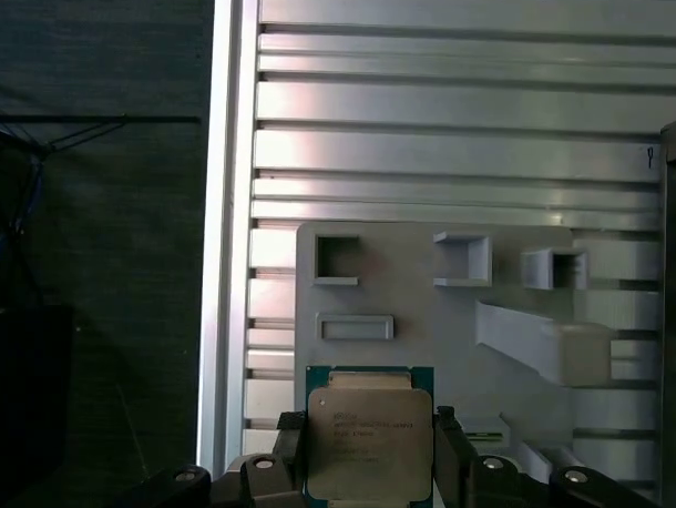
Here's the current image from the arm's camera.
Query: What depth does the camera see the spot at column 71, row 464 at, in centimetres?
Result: 118.4
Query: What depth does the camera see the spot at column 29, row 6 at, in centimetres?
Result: 126.1
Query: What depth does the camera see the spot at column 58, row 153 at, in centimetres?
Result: 123.7
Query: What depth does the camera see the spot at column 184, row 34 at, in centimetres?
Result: 124.7
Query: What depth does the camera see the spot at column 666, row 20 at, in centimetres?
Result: 35.5
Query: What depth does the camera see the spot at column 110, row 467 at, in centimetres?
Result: 118.3
